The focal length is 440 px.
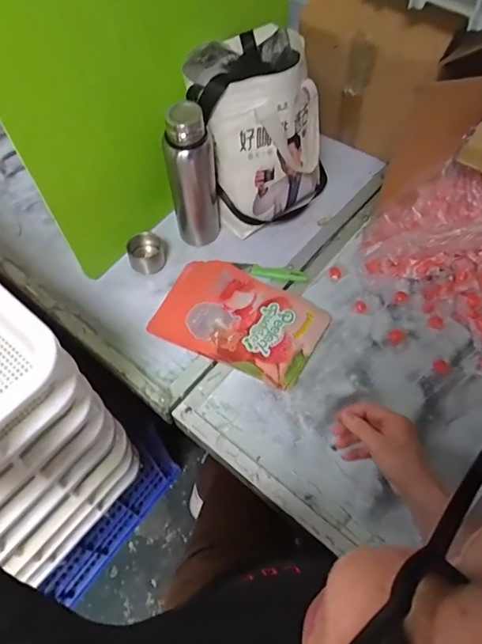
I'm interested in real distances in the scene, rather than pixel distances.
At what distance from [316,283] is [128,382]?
353mm

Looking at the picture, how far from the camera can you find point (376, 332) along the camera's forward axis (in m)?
0.73

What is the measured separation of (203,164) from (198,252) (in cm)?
18.4

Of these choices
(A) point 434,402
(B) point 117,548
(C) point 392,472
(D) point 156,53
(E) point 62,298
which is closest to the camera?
(C) point 392,472

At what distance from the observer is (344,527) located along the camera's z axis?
579 mm

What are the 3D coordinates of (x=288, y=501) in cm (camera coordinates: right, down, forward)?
(6.3, 24.1, 59.2)

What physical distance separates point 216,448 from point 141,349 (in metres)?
0.20

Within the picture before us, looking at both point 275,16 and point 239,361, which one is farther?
point 275,16

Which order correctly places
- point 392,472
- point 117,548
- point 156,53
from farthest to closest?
point 117,548, point 156,53, point 392,472

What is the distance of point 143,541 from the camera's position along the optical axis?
3.768 ft

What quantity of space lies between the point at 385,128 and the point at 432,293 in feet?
1.21

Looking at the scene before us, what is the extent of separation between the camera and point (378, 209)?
84.6 cm

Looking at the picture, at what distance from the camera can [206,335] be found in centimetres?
71.4

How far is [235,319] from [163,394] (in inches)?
6.50

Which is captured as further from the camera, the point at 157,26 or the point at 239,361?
the point at 157,26

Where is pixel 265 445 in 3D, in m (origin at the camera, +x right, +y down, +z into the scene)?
(0.036, 0.180, 0.641)

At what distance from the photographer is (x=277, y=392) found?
67.3cm

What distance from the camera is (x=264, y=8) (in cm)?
81.5

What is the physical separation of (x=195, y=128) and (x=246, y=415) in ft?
1.39

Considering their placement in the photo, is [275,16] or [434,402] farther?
[275,16]

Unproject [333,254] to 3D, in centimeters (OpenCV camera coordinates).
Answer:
(18.0, -13.1, 85.5)

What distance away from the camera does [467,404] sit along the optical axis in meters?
0.66

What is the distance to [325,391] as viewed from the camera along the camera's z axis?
667 millimetres
